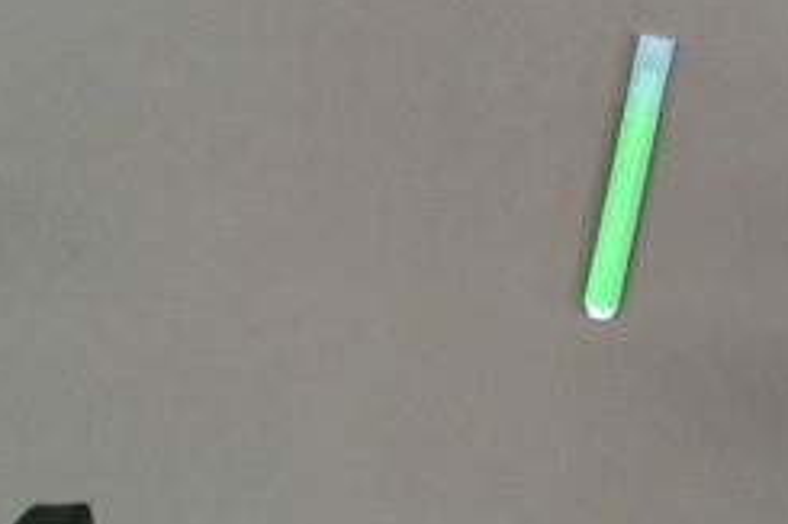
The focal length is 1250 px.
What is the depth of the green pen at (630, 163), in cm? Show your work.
Actual size ≈ 13.2 cm
Opposite edges: (598, 320), (657, 37)
Size in the image = √((657 - 598)² + (320 - 37)²) = 289 px
Distance from the camera = focal length · actual size / size in the image = 1250 · 13.2 / 289 = 57.1 cm
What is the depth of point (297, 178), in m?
0.568
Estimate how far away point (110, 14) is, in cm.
55.6
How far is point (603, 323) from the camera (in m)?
0.579
